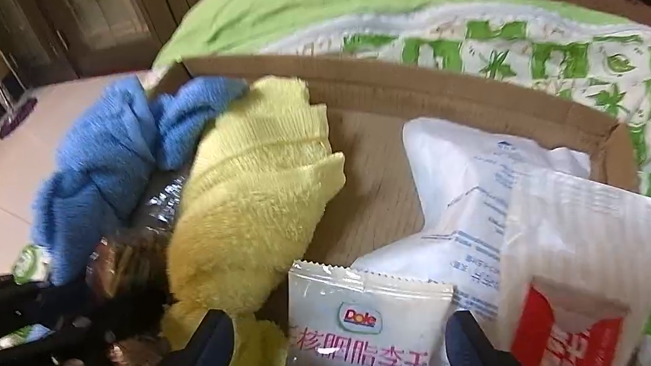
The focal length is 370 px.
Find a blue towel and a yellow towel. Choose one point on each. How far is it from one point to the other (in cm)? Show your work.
Blue towel: at (126, 137), depth ≈ 16.4 cm
Yellow towel: at (264, 178), depth ≈ 15.3 cm
Gap across the image ≈ 8.0 cm
Depth gap = 16.4 − 15.3 = 1.1 cm
Distance = √(gap across the image² + depth gap²) = √(8.0² + 1.1²) = 8.1 cm
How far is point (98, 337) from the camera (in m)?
0.112
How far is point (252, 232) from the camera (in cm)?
14.6
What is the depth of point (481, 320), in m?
0.137
